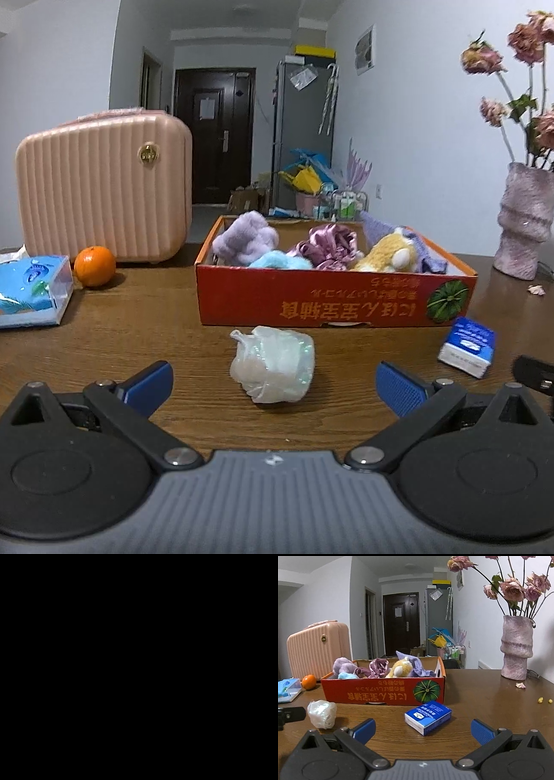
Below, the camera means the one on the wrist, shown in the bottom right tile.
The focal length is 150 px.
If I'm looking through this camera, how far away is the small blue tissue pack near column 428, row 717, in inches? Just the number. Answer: 9.4
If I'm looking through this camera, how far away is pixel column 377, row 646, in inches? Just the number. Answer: 159.2
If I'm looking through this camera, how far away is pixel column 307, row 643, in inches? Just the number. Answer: 18.6
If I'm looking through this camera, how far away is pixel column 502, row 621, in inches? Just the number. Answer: 35.5
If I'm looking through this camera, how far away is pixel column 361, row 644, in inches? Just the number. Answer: 125.0
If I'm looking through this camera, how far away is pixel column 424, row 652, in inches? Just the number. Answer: 168.6
